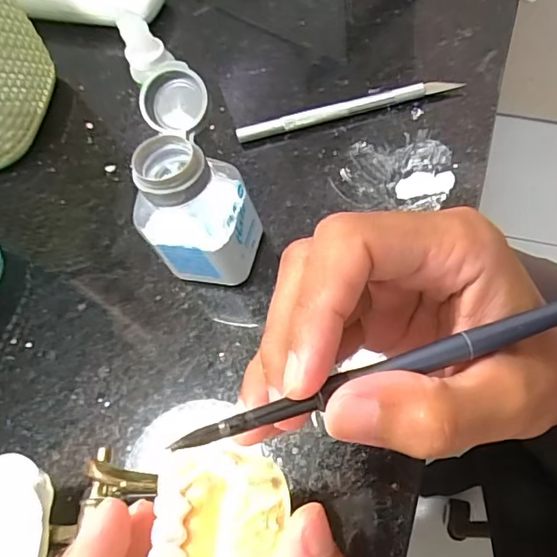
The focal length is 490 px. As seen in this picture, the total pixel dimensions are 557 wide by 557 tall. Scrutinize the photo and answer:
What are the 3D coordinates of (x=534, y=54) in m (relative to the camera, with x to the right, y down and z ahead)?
(0.551, -0.477, 0.992)

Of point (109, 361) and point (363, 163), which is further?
point (363, 163)

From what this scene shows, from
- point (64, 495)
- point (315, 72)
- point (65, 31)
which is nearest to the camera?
point (64, 495)

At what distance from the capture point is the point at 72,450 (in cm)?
23.5

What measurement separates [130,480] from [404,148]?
0.711 feet

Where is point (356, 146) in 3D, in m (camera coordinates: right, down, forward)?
(0.049, -0.076, 0.289)

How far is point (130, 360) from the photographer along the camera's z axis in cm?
25.2

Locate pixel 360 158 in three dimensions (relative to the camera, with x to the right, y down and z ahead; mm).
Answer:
(50, -68, 285)

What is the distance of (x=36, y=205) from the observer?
31.6 cm

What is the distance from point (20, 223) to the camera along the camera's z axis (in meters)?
0.312

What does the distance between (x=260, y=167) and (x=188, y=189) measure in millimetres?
92

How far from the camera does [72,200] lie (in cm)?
31.3

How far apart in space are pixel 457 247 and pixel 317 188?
153 millimetres

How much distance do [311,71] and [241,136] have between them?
69 mm

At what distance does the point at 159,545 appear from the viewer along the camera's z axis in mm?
124

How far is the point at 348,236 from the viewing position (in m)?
0.127

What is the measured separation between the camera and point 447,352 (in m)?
0.132

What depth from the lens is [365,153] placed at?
0.285m

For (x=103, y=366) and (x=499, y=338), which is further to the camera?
(x=103, y=366)

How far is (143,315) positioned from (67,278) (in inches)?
1.93

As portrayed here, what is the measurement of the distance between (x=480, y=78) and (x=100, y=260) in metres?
0.248

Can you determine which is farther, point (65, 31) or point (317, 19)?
point (65, 31)

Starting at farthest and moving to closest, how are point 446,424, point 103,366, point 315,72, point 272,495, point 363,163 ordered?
1. point 315,72
2. point 363,163
3. point 103,366
4. point 272,495
5. point 446,424
